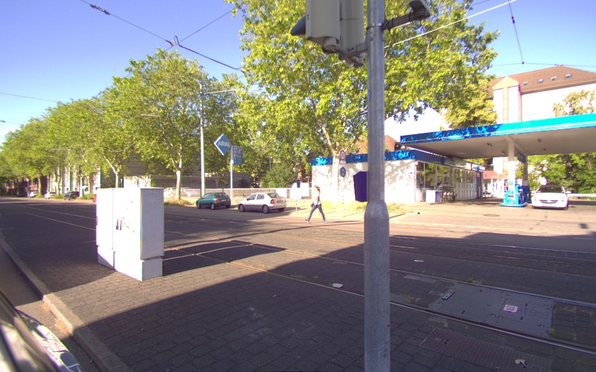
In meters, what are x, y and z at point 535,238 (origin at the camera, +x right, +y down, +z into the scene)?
(6.94, 1.50, 8.90)

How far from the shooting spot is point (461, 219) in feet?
48.3

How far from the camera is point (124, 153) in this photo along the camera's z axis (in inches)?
1672

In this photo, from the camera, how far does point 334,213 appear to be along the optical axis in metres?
19.4

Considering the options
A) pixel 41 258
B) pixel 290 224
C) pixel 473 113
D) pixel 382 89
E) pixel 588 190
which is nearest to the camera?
pixel 382 89

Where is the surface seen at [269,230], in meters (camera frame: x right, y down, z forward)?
(-0.79, 1.49, 10.42)

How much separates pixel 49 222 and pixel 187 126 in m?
18.8

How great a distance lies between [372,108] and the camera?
186 centimetres

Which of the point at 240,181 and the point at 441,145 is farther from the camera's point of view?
the point at 240,181

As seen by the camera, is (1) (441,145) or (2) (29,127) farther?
(2) (29,127)

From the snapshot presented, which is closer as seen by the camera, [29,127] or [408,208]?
[408,208]

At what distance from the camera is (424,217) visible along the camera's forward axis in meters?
16.2

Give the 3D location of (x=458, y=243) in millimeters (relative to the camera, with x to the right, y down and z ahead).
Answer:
(4126, 1419, 7767)

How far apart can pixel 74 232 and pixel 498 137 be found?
77.9 feet

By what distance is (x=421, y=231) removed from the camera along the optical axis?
34.7 feet

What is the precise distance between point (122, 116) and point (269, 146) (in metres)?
33.6

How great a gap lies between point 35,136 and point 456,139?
7359cm

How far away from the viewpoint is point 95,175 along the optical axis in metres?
53.6

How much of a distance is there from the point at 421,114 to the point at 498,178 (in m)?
37.5

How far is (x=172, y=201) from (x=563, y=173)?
49395 millimetres

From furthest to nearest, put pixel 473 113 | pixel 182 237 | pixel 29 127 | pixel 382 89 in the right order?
pixel 29 127
pixel 473 113
pixel 182 237
pixel 382 89

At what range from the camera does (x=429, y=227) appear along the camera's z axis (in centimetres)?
1290

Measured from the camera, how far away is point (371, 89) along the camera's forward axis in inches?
74.0
